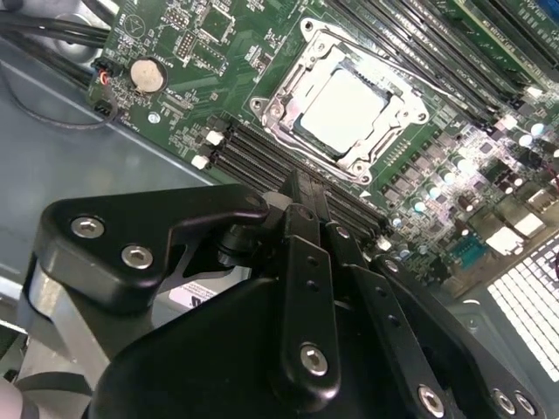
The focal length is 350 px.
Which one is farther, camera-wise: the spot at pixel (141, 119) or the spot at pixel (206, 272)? The spot at pixel (141, 119) sits farther back.
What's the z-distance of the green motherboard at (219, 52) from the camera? Around 214 mm.
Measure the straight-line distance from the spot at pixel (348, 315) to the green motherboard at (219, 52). Straight line: 185 mm.
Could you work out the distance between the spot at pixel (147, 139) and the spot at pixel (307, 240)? My estimate is 180 mm.
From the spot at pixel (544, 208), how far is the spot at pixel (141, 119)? Estimated: 293 mm.
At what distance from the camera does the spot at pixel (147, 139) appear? The camera is 244 mm from the spot at pixel (147, 139).
